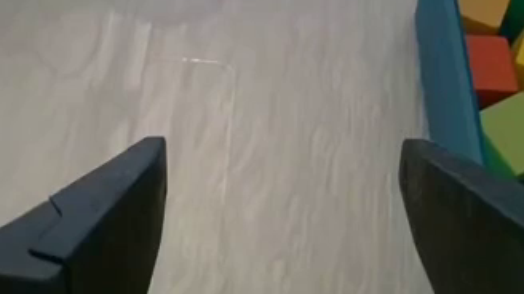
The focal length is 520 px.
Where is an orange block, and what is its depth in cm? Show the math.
Location: (492, 69)
Edges: (485, 35), (499, 101)
Apparent size = √((499 − 485)² + (101 − 35)²) = 67 px
True size ≈ 3.2 cm
Depth = focal length × true size ÷ apparent size = 520 × 3.2 ÷ 67 = 24.8 cm
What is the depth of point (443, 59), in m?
0.227
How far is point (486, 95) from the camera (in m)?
0.232
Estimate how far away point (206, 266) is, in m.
0.227
